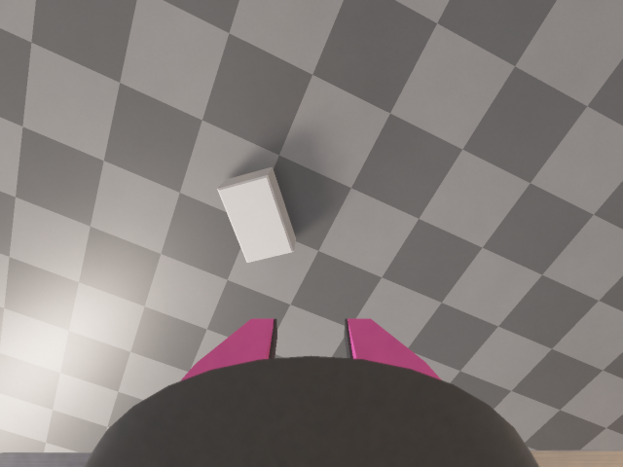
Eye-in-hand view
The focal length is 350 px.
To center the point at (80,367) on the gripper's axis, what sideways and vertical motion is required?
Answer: Approximately 186mm to the left and 143mm down.
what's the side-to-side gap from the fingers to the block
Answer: Probably 30mm to the left.
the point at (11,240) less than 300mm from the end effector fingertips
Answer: yes
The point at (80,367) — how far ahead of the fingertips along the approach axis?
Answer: 126mm ahead.
